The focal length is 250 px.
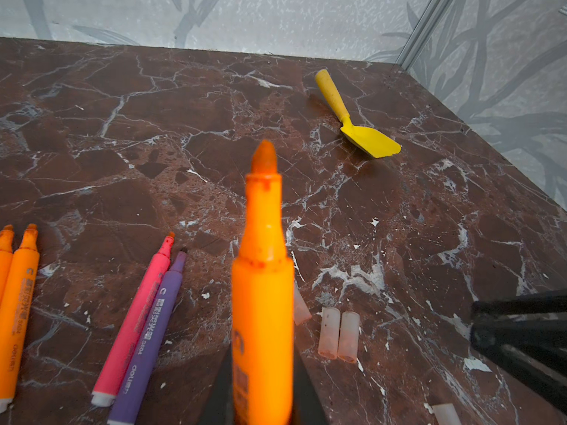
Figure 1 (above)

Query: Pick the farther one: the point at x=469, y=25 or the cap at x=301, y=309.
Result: The point at x=469, y=25
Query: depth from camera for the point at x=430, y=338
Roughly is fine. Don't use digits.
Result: Twenty-five centimetres
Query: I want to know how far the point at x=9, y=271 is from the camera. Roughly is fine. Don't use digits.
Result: Seventeen centimetres
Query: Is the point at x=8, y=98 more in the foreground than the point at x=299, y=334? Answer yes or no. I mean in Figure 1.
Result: No
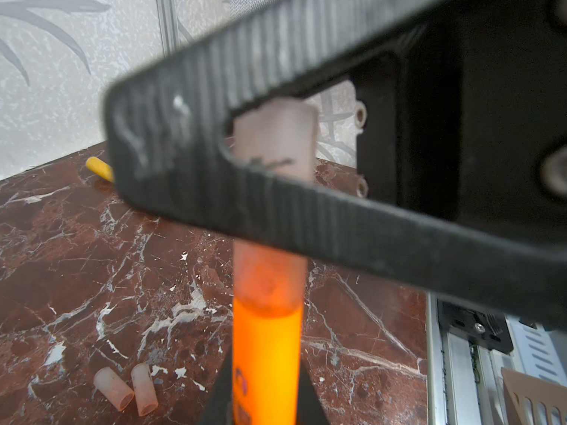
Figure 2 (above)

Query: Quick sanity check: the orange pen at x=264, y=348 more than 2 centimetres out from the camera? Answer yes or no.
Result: Yes
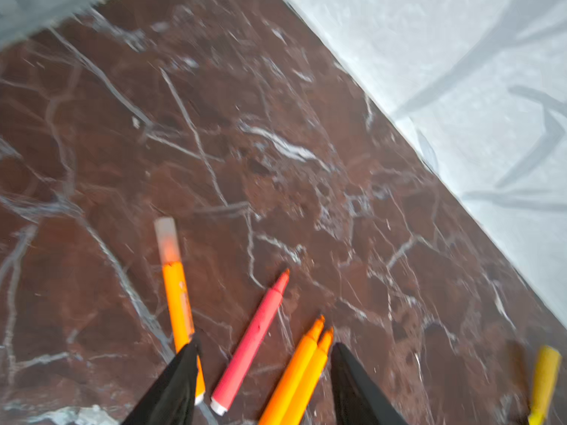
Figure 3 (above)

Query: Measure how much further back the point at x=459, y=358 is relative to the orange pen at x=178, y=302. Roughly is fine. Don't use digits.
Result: Eighteen centimetres
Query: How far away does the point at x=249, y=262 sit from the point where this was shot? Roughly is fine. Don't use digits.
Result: Twenty-four centimetres
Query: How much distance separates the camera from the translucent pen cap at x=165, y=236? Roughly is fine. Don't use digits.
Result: Twenty centimetres
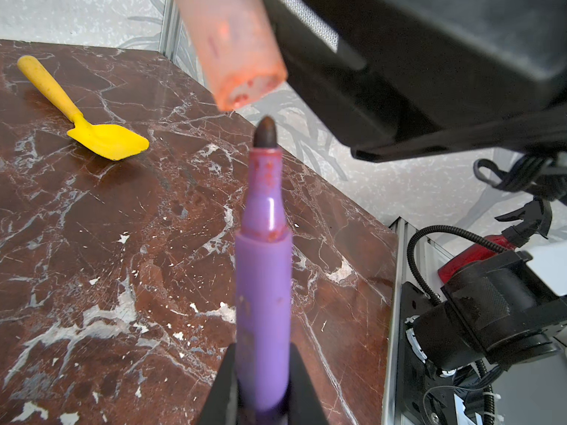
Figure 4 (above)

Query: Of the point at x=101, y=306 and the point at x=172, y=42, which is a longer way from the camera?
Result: The point at x=172, y=42
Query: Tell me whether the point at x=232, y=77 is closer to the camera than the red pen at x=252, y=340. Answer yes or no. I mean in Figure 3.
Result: No
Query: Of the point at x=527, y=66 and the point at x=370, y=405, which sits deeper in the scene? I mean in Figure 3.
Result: The point at x=527, y=66
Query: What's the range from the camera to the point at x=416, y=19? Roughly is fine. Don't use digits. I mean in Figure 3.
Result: Thirty-five centimetres
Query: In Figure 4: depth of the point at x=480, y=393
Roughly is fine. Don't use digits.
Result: Thirty-five centimetres
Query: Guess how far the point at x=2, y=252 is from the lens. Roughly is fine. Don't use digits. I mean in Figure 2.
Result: Thirty centimetres
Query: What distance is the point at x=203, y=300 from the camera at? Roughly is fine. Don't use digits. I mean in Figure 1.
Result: Twenty-one centimetres
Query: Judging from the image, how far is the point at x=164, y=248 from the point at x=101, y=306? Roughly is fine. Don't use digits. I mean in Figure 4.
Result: Eight centimetres
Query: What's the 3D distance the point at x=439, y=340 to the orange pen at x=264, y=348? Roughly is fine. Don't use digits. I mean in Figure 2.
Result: Thirty-two centimetres
